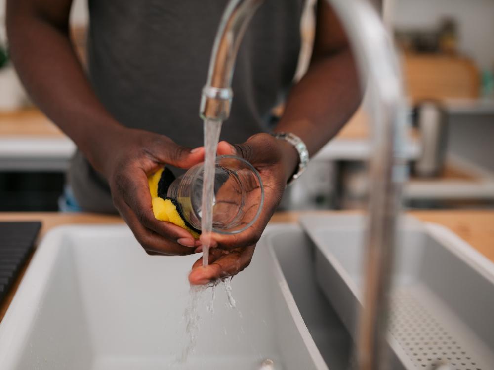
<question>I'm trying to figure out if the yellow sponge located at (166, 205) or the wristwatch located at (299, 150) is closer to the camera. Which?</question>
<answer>Depth-wise, of the yellow sponge located at (166, 205) and the wristwatch located at (299, 150), the nearer is the yellow sponge.</answer>
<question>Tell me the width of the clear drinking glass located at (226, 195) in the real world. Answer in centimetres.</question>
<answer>The clear drinking glass located at (226, 195) is roughly 7.2 cm across.</answer>
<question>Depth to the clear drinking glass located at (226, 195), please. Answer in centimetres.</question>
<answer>The clear drinking glass located at (226, 195) lies at roughly 74.0 cm from the camera.</answer>
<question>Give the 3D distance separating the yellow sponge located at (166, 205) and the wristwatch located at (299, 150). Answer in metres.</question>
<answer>The 3D distance between the yellow sponge located at (166, 205) and the wristwatch located at (299, 150) comes to 0.185 m.</answer>
